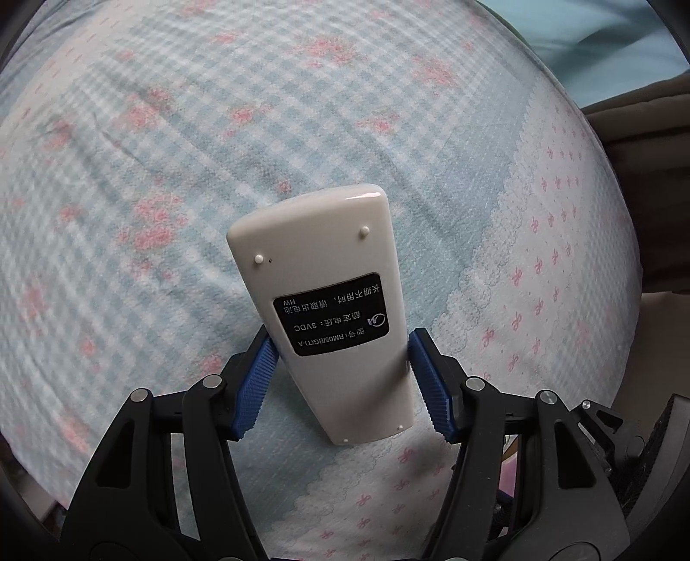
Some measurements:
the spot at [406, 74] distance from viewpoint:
19 centimetres
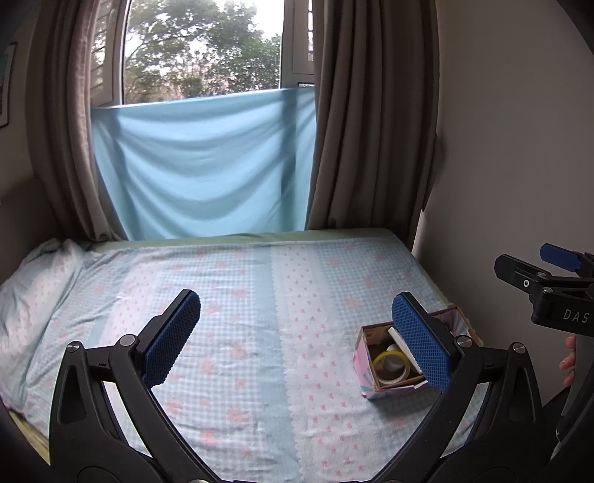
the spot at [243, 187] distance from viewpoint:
113 centimetres
